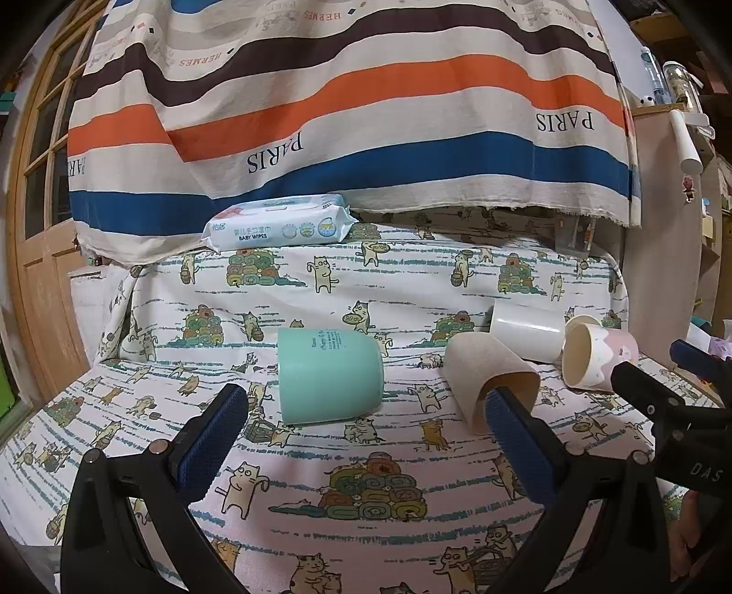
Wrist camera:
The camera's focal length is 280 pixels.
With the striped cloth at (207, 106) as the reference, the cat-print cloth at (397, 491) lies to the right in the picture.
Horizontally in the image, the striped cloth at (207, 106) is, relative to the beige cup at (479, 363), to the left.
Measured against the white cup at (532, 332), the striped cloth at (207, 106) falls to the left in the image.
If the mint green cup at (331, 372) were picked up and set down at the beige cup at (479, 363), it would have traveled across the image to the right.
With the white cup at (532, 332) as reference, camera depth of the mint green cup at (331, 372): closer.
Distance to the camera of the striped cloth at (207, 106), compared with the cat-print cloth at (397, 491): farther.
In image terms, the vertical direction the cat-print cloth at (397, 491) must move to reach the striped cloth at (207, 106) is up.
